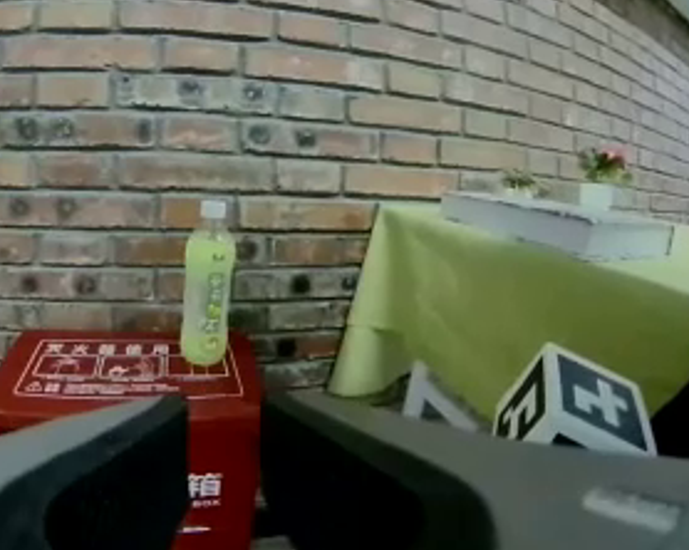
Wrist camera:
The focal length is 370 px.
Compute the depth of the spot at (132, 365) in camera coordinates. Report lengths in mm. About 437 mm from the camera.
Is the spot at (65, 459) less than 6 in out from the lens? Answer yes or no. yes
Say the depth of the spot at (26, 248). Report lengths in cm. I'd estimate 41.1 cm.
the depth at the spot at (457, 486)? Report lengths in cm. 7.2 cm.
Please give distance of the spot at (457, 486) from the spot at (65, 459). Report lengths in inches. About 3.1 in apart.
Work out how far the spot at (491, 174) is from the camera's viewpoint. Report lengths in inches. I'd say 29.4 in.
